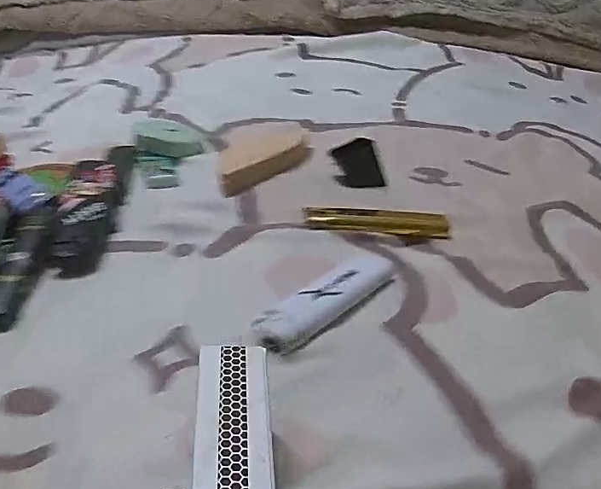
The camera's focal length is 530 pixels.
Distance of the spot at pixel (x=392, y=354) from the lens?
=> 0.199 m.
Give the 3D distance separating the spot at pixel (x=430, y=422) and the spot at pixel (x=107, y=337).
=> 0.130 m.
Find the distance between the spot at pixel (x=430, y=422) and the camera.
=> 0.170 m.
